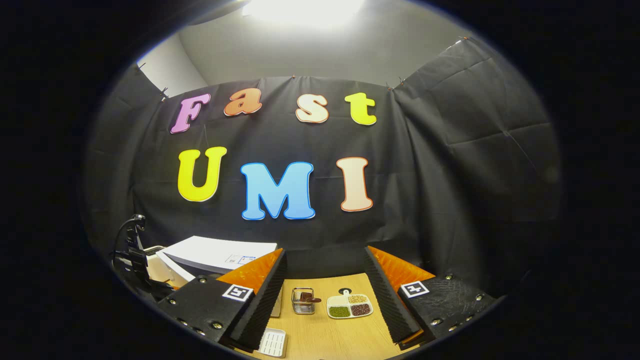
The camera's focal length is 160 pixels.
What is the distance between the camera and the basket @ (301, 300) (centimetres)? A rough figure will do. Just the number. 38
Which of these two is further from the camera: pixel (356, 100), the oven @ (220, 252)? pixel (356, 100)
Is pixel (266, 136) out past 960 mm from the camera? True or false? False.
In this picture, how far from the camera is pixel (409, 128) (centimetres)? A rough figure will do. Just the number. 80
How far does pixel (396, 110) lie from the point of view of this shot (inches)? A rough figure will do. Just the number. 34
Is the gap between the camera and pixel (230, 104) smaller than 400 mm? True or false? False.
